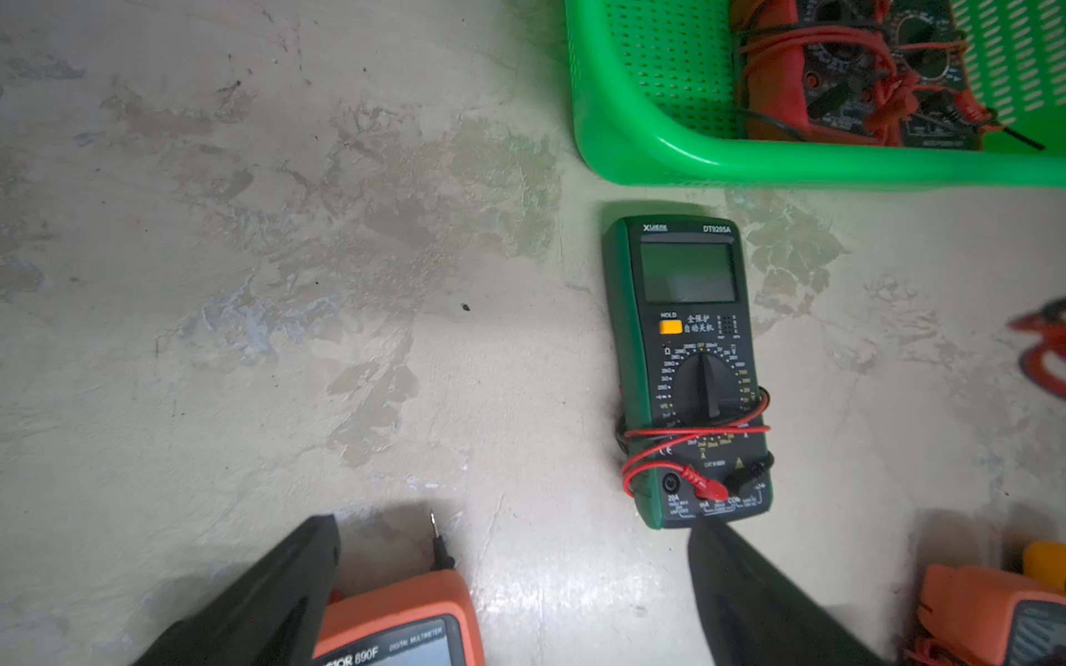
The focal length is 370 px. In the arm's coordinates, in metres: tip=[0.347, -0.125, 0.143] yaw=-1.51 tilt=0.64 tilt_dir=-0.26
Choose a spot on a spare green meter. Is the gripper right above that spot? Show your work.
Spare green meter: pixel (692, 368)
Going straight down, the gripper lands at: (470, 448)
Gap right in the picture ≈ 0.122 m
Gap up in the picture ≈ 0.042 m
Picture right, in the arm's axes = (cos(yaw), sin(yaw)) = (cos(-1.51), sin(-1.51)) = (0.061, -0.998)
Picture up, in the arm's axes = (-sin(yaw), cos(yaw)) = (0.998, 0.061)
Move = gap right × picture right + gap up × picture up = 0.122 × (0.061, -0.998) + 0.042 × (0.998, 0.061) = (0.049, -0.119) m
Target = tip + move = (0.347, -0.125) + (0.049, -0.119) = (0.396, -0.244) m
Distance to move = √(0.049² + (-0.119)²) = 0.129 m
Lined up (within 0.02 m)? 0.129 ≥ 0.02, so no
